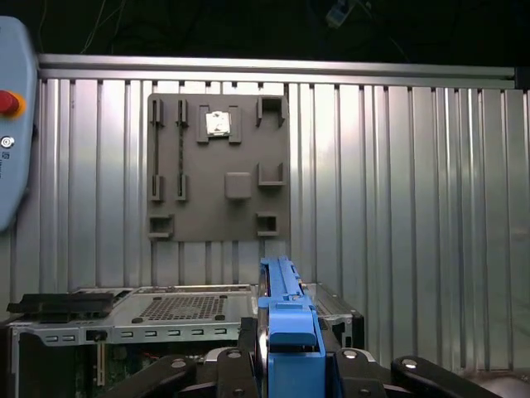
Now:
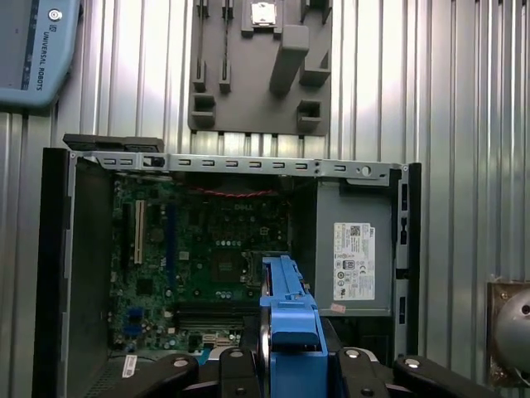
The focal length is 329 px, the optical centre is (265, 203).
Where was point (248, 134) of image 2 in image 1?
[208, 243]
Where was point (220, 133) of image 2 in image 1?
[180, 243]
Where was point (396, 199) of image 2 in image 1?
hidden
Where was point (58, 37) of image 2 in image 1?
[11, 164]
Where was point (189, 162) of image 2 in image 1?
[131, 333]
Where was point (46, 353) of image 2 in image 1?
out of view
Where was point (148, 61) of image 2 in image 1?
[105, 174]
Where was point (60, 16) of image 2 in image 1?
[12, 142]
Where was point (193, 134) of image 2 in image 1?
[153, 246]
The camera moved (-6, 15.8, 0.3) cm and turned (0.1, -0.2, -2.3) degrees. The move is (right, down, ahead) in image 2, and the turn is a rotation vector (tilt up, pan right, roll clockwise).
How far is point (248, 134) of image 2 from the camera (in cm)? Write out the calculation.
Same point in image 1: (208, 243)
Lens distortion: small
With the camera's turn undone = (208, 243) rotated by (-0.1, 0.2, 2.3) degrees = (208, 241)
Parallax in y = 241 - 134 = 107 px
Pixels from centre = 241 - 203 = 38 px
Depth = (focal length * move down - pixels from centre * move ahead) / parallax = (329 * 15.8 - 38 * 0.3) / 107 = (5198.2 - 11.4) / 107 = 5186.8 / 107 = 48.5 cm
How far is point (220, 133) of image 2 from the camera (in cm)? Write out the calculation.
Same point in image 1: (180, 243)
Lens distortion: small
With the camera's turn undone = (180, 243) rotated by (-0.1, 0.2, 2.3) degrees = (180, 240)
Parallax in y = 240 - 133 = 107 px
Pixels from centre = 240 - 203 = 37 px
Depth = (focal length * move down - pixels from centre * move ahead) / parallax = (329 * 15.8 - 37 * 0.3) / 107 = (5198.2 - 11.1) / 107 = 5187.1 / 107 = 48.5 cm
